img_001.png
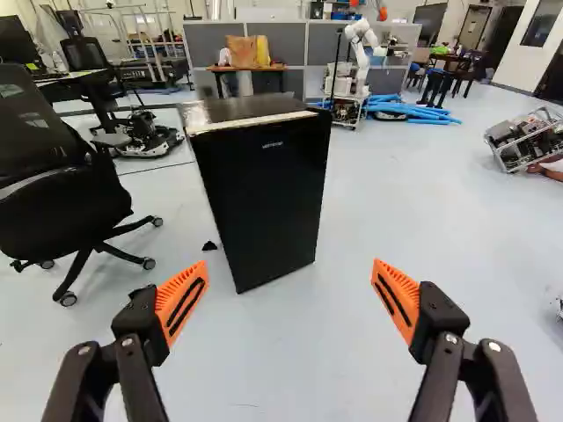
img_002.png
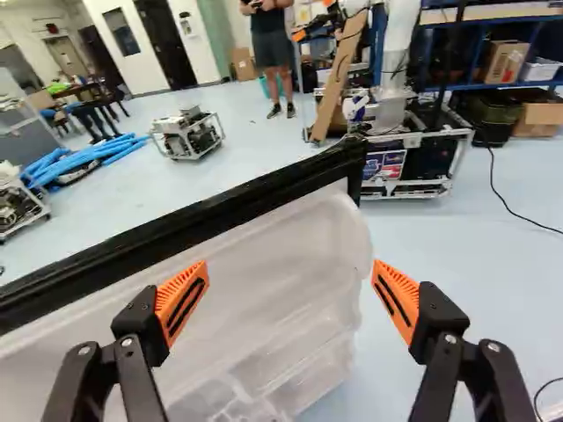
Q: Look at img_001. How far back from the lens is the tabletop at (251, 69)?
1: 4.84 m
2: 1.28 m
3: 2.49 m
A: 3
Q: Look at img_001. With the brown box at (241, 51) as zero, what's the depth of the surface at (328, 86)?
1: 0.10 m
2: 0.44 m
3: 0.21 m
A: 2
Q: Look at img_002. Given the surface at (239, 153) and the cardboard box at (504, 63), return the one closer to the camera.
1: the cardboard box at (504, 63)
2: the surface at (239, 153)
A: 1
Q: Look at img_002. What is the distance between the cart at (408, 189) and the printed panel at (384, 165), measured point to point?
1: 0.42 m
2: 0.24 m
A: 2
